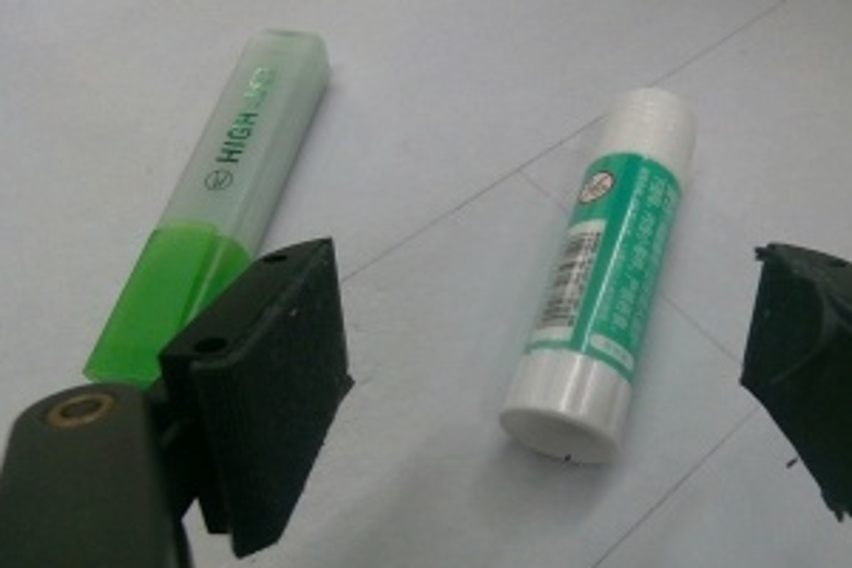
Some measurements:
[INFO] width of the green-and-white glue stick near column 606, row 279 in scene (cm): 2.2
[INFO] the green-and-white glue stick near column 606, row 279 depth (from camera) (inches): 5.1
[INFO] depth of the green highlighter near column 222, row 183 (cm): 15.6
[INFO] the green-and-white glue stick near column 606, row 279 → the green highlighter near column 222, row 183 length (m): 0.100
